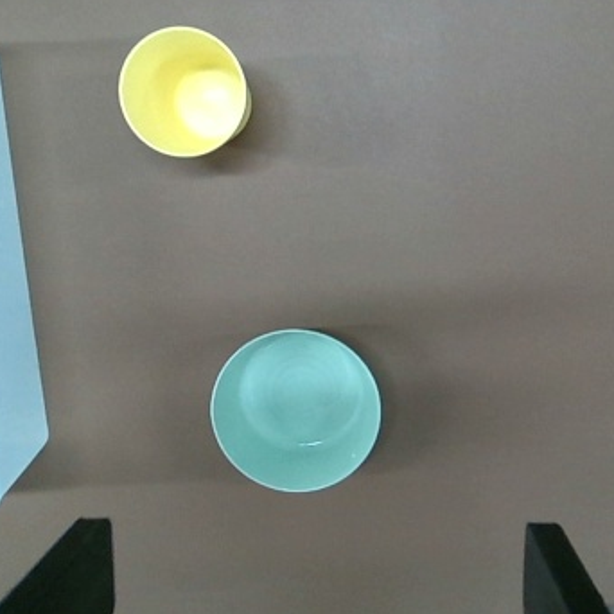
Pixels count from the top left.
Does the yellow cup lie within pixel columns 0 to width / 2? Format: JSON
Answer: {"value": "yes"}
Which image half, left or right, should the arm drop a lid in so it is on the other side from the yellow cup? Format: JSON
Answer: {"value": "right"}
